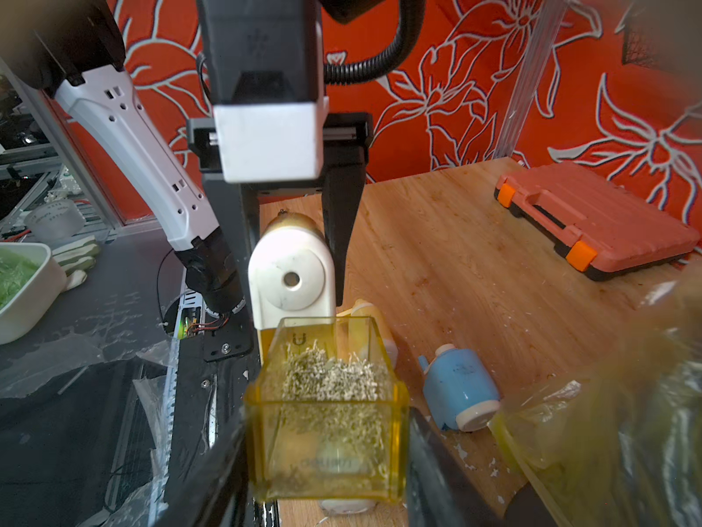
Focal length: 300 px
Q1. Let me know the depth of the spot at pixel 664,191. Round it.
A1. 23 in.

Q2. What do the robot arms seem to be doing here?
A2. Handling a container of shavings

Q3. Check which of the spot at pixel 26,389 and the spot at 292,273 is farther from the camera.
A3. The spot at pixel 26,389.

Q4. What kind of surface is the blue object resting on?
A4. It is resting on a wooden tabletop with a light brown grain.

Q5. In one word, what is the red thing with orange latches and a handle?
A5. Toolbox

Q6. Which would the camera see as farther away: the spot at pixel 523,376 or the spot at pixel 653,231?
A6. The spot at pixel 653,231.

